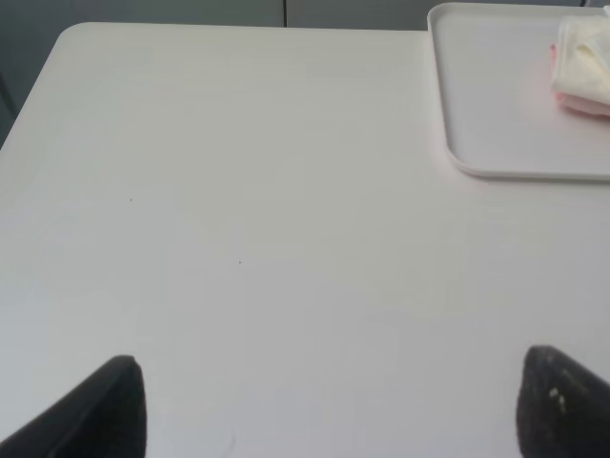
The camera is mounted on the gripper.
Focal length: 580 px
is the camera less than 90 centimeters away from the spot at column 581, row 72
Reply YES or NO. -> YES.
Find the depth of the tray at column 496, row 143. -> 53.8 centimeters.
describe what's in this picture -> A mostly empty white table seen from above, with dark gripper fingertips at the bottom corners and a pale tray at the top right holding a white and pink item that's partly out of frame.
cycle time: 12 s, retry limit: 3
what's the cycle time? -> The cycle time is 12 s.
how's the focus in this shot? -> Mostly sharp, but the gripper fingertips are blurry.
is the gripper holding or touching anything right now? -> No, nothing is visible between the gripper fingers.
